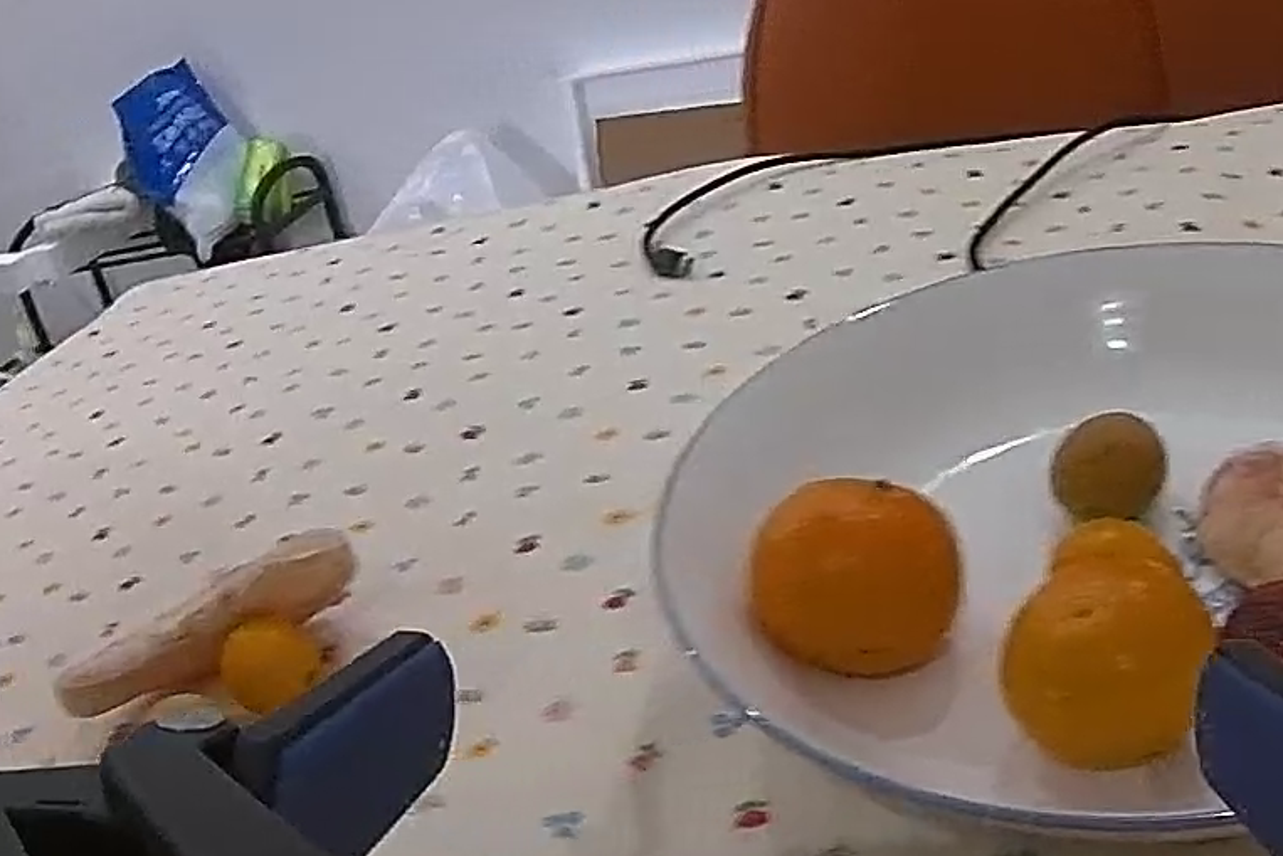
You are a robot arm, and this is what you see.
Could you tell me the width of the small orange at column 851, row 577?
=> 4.1 centimeters
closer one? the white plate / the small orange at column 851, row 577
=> The small orange
